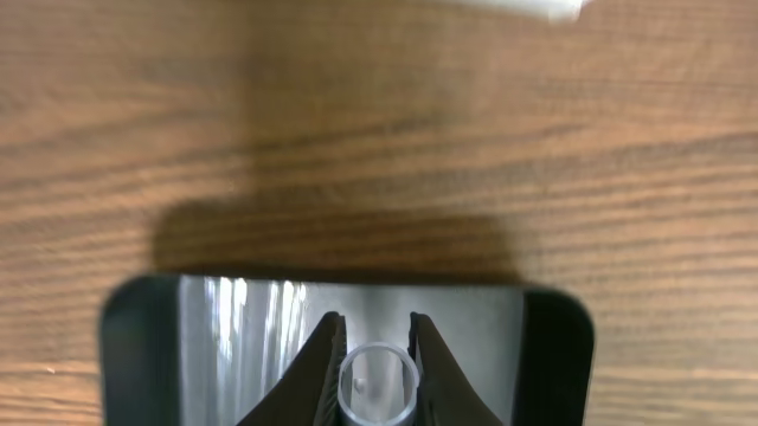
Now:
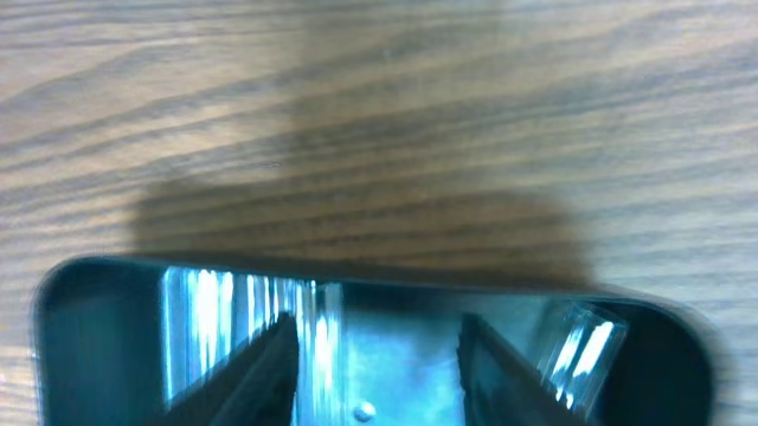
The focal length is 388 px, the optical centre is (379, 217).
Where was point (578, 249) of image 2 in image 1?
[512, 255]
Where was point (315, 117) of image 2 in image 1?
[318, 161]
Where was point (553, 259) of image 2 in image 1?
[490, 262]
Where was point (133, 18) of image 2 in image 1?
[159, 76]
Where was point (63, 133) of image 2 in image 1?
[91, 170]
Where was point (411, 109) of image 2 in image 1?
[391, 157]
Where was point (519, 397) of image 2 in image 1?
on the gripper
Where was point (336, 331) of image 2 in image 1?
hidden
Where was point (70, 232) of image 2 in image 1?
[99, 255]
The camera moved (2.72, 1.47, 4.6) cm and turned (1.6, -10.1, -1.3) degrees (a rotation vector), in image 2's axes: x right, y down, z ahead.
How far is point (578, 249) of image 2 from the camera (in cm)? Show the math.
In image 1: (512, 255)
Lens distortion: small
With the camera's turn undone = (512, 255) rotated by (-1.6, 10.1, 1.3) degrees = (594, 274)
Disparity in y = 274 - 249 = 25 px
Pixels from centre = 274 - 217 = 57 px
Depth = (focal length * move down - pixels from centre * move ahead) / disparity = (388 * 1.47 - 57 * 4.6) / 25 = (570.36 - 262.2) / 25 = 308.16 / 25 = 12.3 cm
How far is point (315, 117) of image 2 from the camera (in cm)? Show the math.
In image 1: (318, 161)
Lens distortion: small
With the camera's turn undone = (318, 161) rotated by (-1.6, 10.1, 1.3) degrees = (388, 172)
Disparity in x = 388 - 315 = 73 px
Pixels from centre = 388 - 379 = 9 px
Depth = (focal length * move right - pixels from centre * move ahead) / disparity = (388 * 2.72 - 9 * 4.6) / 73 = (1055.36 - 41.4) / 73 = 1013.96 / 73 = 13.9 cm
